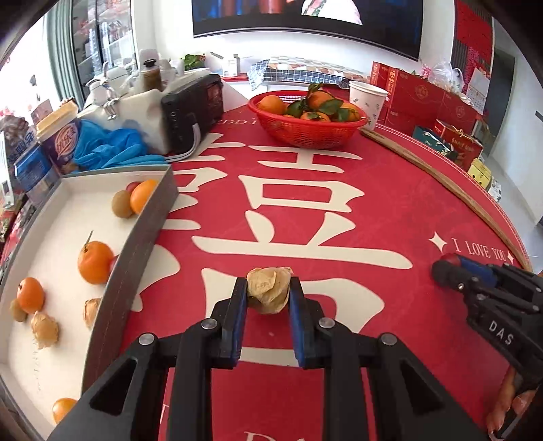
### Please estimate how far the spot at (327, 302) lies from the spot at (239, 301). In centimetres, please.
Looks like 7.0 cm.

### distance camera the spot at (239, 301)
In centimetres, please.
Somewhere near 9.3 cm.

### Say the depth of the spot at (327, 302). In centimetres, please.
13.4 cm.

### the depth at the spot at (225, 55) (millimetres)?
1208 mm from the camera.

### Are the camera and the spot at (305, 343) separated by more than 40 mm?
Yes.

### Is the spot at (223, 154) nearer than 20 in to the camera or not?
Yes.

